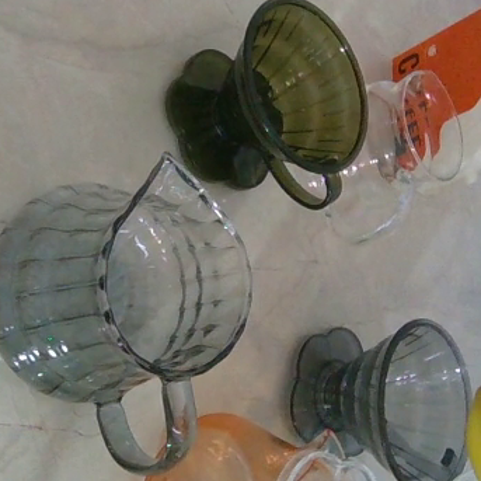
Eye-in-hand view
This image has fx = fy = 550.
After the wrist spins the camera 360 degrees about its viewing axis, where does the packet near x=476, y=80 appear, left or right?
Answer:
right
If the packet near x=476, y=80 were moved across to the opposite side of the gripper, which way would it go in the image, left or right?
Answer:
left
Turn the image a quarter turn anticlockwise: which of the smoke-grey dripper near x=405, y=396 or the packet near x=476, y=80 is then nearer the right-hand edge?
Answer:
the smoke-grey dripper
